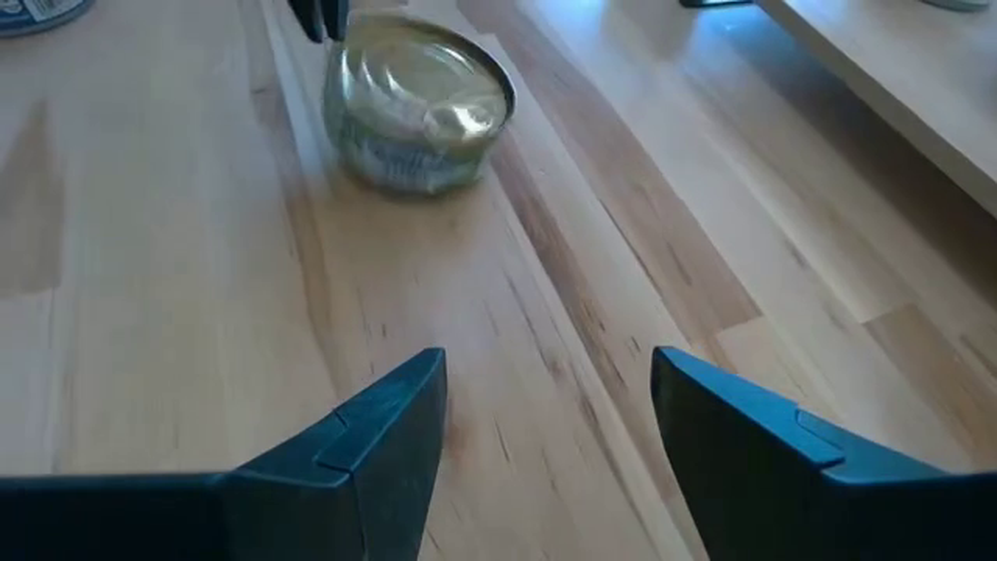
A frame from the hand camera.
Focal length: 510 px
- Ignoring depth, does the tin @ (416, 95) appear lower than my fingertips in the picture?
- no
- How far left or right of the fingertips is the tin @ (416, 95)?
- 5.0 centimeters to the left
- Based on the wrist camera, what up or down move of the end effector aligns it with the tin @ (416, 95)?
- 5.4 centimeters up
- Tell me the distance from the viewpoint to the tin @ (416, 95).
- 21.4 centimeters
